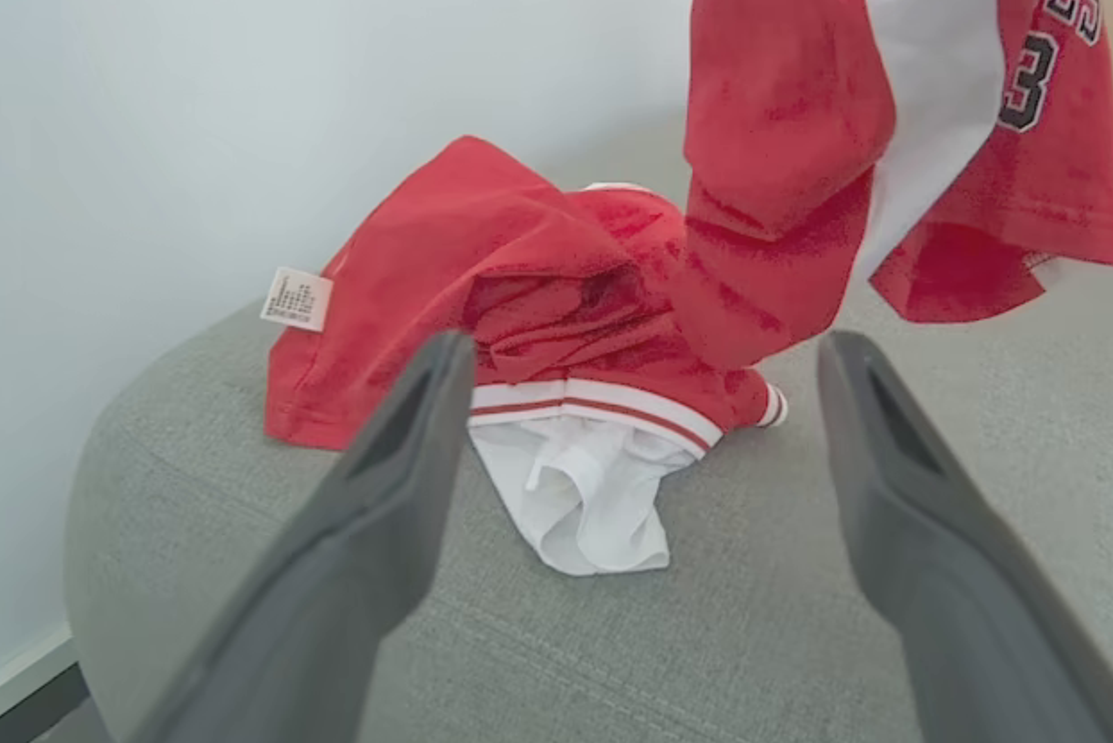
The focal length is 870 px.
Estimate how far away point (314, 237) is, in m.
0.713
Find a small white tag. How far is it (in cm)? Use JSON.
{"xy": [297, 303], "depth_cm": 40.6}
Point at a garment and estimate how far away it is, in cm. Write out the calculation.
Pixel: (503, 258)
Opposite edges: (336, 256), (721, 434)
Span in pixels = sqrt((721 - 336)^2 + (434 - 256)^2) = 424 px
Physical span: about 20.6 cm
Distance from the camera = focal length * physical span / span in pixels = 870 * 20.6 / 424 = 42.3 cm
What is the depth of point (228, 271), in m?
0.650
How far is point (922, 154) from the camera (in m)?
0.234
